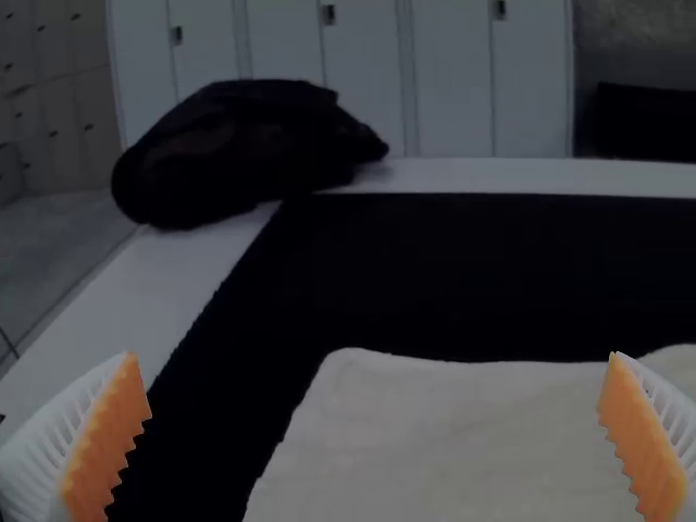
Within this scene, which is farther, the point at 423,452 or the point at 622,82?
the point at 622,82

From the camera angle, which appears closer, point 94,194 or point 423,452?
point 423,452

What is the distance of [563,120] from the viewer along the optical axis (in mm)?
3324

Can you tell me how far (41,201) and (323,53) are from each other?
2464 mm

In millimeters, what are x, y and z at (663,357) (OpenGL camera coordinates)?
(246, -74, -460)

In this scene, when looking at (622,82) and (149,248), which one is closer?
(149,248)

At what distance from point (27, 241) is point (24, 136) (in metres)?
1.21

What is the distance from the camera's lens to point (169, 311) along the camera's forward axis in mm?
623

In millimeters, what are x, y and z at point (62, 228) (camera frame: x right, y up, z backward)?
(-1993, 270, -3268)

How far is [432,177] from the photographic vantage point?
1005 millimetres

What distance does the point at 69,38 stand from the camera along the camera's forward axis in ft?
11.05

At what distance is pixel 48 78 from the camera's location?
352.2 cm

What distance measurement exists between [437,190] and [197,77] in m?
3.02

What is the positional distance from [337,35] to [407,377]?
3.16 m

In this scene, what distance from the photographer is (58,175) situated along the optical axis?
3905 mm

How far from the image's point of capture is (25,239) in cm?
315.9

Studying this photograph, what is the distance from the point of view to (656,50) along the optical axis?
347.6cm
